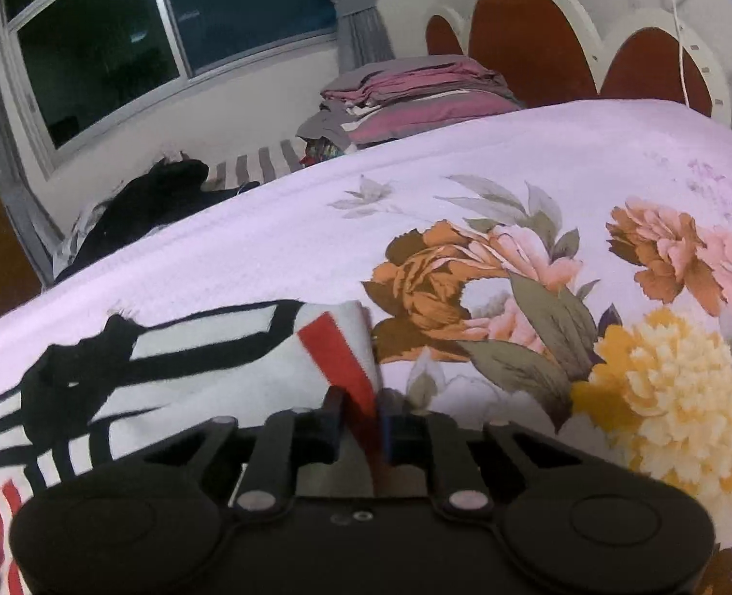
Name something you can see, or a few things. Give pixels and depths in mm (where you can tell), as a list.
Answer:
- sweater (227,371)
- bedspread (469,168): 293 mm

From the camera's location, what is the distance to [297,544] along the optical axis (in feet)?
0.148

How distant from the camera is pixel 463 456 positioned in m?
0.072

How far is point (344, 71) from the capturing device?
1.421 m

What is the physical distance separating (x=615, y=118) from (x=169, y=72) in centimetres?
172.4

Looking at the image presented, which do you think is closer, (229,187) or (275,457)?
(275,457)

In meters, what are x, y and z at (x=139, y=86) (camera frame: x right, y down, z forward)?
(-1.047, -0.999, 1.222)

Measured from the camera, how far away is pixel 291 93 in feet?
4.737

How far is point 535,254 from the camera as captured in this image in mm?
202

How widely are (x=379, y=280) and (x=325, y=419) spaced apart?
5.04 inches

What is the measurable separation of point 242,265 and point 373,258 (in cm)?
10.0

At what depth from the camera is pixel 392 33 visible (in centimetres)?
134.7

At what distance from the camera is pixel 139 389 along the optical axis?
183 mm

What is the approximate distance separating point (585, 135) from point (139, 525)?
43.2cm

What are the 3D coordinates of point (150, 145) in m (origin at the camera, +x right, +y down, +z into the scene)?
(-0.998, -0.722, 1.356)

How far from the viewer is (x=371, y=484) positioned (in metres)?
0.117

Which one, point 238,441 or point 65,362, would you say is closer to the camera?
point 238,441

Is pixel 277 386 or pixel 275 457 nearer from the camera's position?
pixel 275 457
